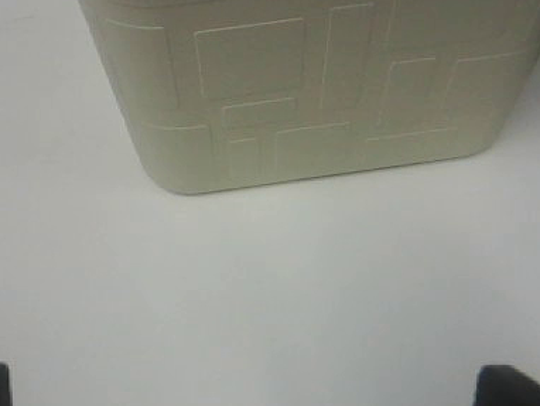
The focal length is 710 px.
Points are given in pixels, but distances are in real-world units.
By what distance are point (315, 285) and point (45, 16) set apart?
0.275m

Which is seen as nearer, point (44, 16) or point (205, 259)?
point (205, 259)

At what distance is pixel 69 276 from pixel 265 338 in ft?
0.354

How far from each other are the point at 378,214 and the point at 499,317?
0.267 feet

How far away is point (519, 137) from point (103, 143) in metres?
0.242

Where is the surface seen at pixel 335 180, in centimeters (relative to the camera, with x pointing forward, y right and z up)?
(39.9, 3.7, 1.3)

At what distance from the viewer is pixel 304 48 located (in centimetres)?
30.5

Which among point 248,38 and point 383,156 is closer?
point 248,38

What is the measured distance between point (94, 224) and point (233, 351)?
0.109 metres

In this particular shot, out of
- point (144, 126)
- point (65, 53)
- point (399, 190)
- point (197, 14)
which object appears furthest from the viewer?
point (65, 53)

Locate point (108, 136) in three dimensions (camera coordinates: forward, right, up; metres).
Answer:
(0.420, -0.097, 0.040)

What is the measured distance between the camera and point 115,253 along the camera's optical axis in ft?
1.220

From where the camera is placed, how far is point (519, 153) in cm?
41.1

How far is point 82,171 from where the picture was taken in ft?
1.328

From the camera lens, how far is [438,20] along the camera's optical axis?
30.6 cm

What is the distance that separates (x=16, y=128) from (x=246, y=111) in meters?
0.170

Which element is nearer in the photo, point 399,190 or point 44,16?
point 399,190

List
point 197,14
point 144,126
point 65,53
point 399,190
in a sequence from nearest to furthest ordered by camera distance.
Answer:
point 197,14 → point 144,126 → point 399,190 → point 65,53

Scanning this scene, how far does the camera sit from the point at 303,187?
396 mm

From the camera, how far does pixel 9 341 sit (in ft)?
1.124

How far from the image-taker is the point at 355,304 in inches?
13.88

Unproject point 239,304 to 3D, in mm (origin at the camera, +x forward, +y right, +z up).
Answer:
(353, -15, -51)

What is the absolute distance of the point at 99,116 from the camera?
0.430 metres
